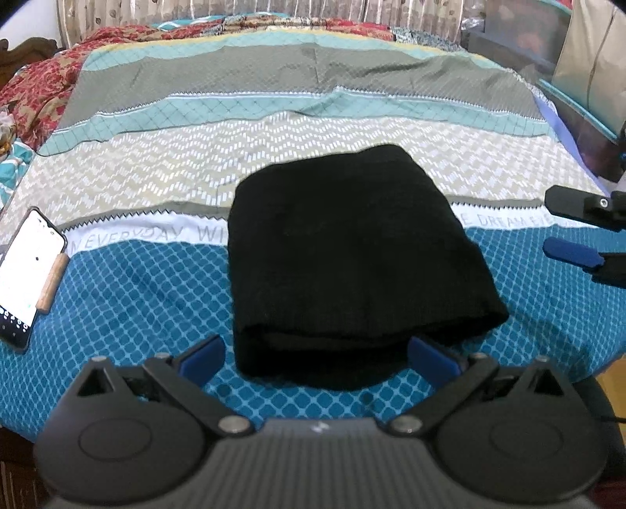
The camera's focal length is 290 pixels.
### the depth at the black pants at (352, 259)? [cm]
About 18.7 centimeters.

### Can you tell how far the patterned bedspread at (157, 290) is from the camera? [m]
0.237 meters from the camera.

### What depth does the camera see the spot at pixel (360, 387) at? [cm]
Its depth is about 19.8 centimeters.

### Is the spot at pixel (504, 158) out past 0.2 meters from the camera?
Yes

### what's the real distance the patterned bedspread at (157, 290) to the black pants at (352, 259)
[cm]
roughly 18.0 centimeters

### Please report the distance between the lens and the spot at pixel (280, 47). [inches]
I'd say 22.3 inches.

